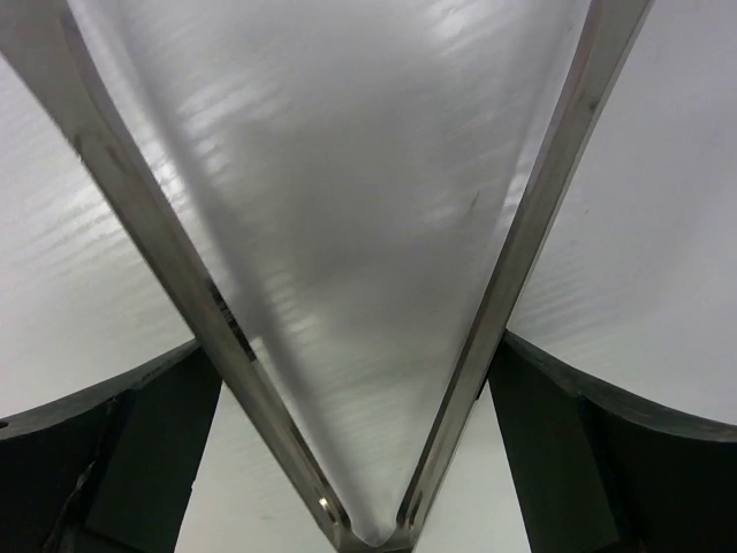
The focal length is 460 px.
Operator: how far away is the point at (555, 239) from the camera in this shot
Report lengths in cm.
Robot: 13.8
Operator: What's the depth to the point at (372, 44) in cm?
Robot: 11.5
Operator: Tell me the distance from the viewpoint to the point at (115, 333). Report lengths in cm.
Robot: 15.0
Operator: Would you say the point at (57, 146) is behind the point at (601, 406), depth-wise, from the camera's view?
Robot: Yes
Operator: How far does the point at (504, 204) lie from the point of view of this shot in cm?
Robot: 13.3
